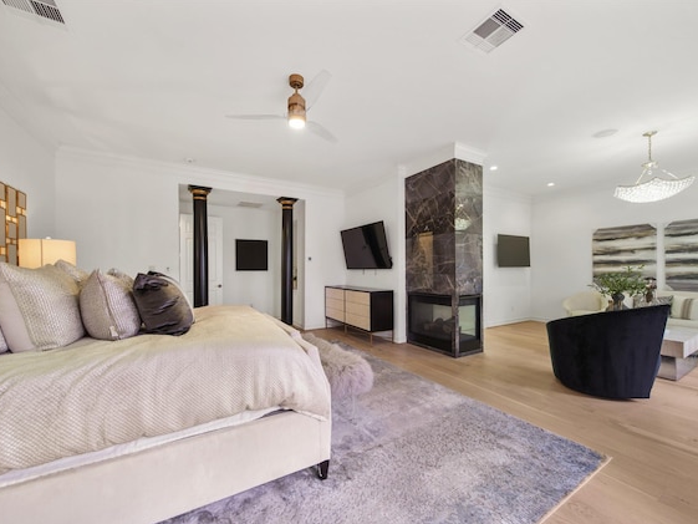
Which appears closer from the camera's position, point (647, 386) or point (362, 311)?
point (647, 386)

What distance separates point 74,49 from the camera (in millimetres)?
1863

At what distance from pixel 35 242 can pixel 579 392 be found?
15.9 feet

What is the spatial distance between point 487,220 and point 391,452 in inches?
192

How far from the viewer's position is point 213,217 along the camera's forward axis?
5.49 meters

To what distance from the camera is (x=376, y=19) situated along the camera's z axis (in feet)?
5.51

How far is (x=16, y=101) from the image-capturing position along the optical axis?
7.84 ft

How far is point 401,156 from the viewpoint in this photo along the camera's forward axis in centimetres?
385

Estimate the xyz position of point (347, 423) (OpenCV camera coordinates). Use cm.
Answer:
(-1, 116, 206)

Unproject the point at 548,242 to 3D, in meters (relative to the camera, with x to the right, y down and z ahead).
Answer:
(4.00, -0.40, 5.89)

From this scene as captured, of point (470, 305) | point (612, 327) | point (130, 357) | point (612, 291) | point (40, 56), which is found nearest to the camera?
point (130, 357)

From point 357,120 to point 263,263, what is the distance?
3987mm

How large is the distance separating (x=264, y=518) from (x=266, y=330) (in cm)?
84

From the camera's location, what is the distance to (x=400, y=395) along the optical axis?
8.29ft

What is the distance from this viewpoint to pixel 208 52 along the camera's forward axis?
191 centimetres

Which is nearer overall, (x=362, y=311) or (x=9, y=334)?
(x=9, y=334)

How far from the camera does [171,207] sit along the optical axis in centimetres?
397

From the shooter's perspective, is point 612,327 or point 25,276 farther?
point 612,327

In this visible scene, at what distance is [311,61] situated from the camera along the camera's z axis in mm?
2001

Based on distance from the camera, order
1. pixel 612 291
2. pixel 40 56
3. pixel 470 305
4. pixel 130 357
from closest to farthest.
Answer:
1. pixel 130 357
2. pixel 40 56
3. pixel 612 291
4. pixel 470 305

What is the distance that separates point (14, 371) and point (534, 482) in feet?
7.73

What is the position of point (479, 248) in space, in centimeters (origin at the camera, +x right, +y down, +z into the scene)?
(172, -18, 383)

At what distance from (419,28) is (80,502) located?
2793 mm
